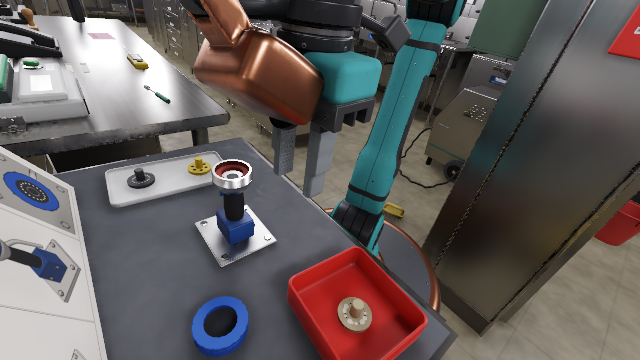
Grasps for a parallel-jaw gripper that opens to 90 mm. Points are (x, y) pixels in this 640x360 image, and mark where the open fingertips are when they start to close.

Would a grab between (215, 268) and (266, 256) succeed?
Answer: No

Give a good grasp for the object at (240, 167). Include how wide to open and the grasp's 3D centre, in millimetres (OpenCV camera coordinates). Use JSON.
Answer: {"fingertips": [[205, 195], [256, 179]], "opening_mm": 74, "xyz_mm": [-121, 10, 378]}

